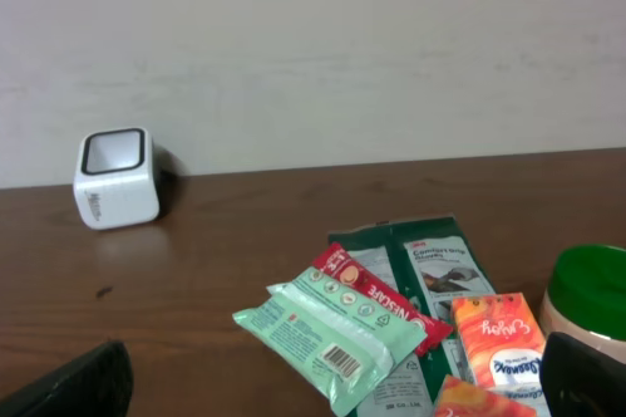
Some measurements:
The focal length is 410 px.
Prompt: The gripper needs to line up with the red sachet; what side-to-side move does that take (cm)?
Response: 3.9 cm right

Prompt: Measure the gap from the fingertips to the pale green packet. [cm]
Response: approx. 20.1 cm

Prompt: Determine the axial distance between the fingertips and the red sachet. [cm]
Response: approx. 20.9 cm

